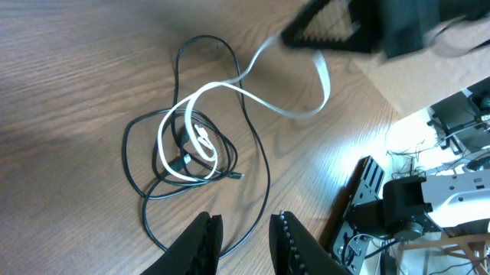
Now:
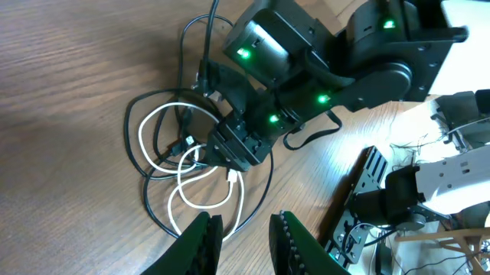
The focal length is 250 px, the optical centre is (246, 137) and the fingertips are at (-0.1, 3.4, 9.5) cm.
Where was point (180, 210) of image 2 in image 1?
[179, 229]
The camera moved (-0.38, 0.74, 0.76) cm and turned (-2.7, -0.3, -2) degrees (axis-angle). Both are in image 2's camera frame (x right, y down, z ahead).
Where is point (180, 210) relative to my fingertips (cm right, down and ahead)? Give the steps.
Match in image 1: (179, 229)
Lens distortion: small
Corrected for the turn = (179, 229) rotated by (2.7, 0.3, 2) degrees = (179, 213)
Shift in y = 213 - 210 = 3 px, too small to triangulate
Depth ≈ 33.3 cm
Right of the camera = (x - centre x) * depth / focal length = (180 - 246) * 33.3 / 250 = -8.8 cm
Down from the camera = (y - centre y) * depth / focal length = (210 - 137) * 33.3 / 250 = 9.7 cm
Offset = (right, down, depth) - fingertips = (-8.8, 9.7, 33.3) - (-0.1, 3.4, 9.5) = (-8.7, 6.3, 23.8) cm
Between the fingers? no
